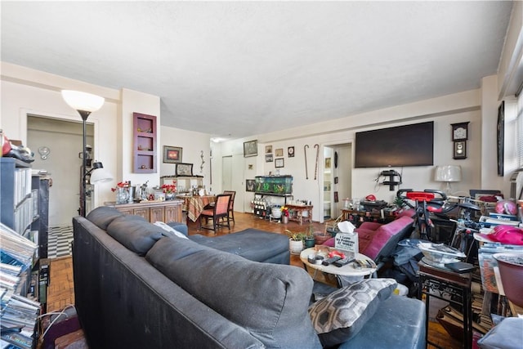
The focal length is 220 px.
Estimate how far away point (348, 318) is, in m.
0.866
